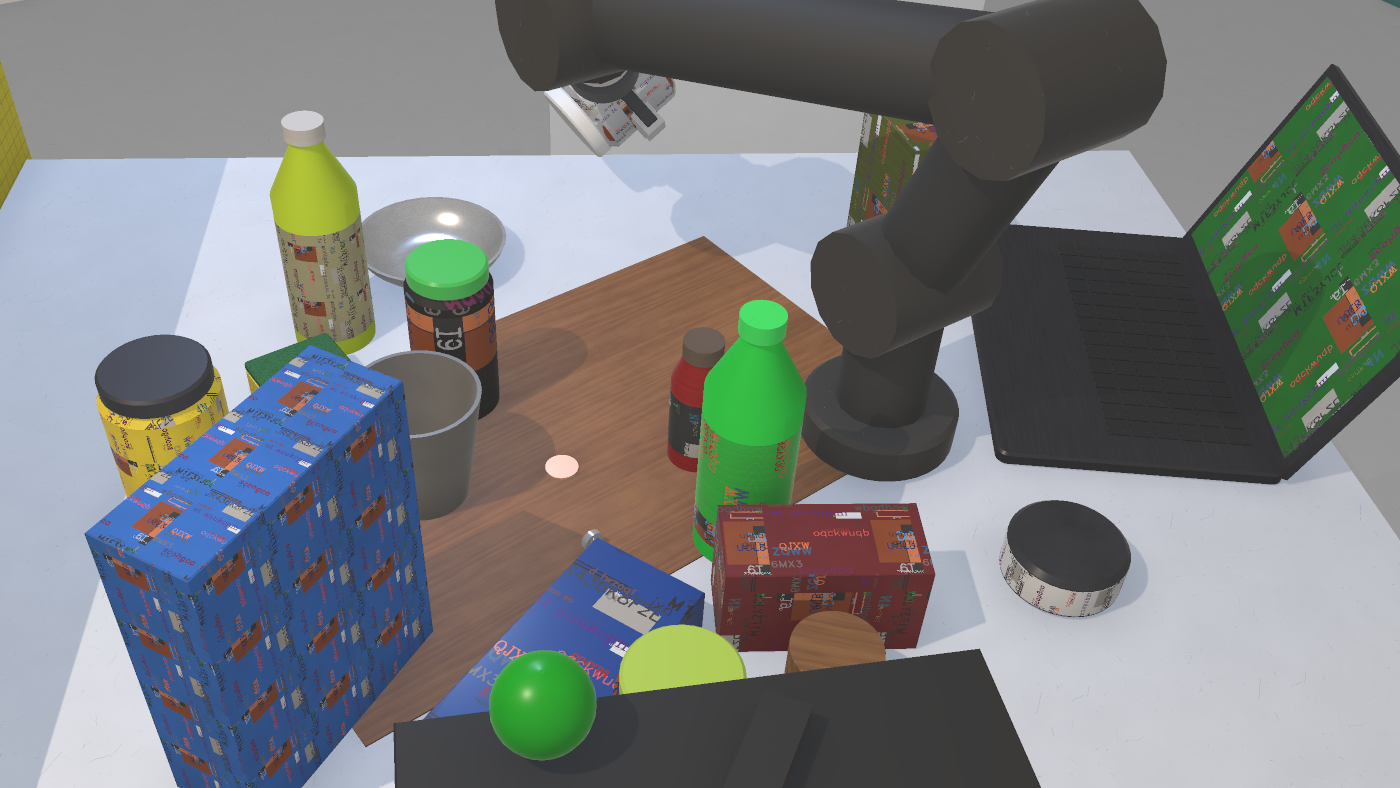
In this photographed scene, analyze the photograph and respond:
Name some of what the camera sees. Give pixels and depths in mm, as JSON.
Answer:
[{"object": "bowl", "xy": [423, 226], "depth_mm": 1185}, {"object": "box", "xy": [272, 575], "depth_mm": 657}]

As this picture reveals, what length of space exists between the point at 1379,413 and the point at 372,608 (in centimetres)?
211.3

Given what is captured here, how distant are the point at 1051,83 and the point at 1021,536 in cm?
33.4

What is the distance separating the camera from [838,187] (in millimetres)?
1296

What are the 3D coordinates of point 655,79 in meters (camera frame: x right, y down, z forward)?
(-0.040, -0.281, 1.165)

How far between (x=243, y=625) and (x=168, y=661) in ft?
0.151

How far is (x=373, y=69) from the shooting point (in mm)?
3089

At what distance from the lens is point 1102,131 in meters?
0.743

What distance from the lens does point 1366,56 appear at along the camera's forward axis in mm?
3458

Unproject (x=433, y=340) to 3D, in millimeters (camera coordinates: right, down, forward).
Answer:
(-193, -39, 941)

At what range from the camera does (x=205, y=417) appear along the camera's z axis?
0.844 meters

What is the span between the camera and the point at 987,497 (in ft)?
3.203

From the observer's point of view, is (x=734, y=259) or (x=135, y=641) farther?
(x=734, y=259)

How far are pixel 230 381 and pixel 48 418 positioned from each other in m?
0.132

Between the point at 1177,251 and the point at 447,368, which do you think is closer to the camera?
the point at 447,368

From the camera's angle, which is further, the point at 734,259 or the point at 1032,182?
the point at 734,259

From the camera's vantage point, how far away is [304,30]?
322.0 cm

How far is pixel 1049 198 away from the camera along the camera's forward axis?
1.304 metres
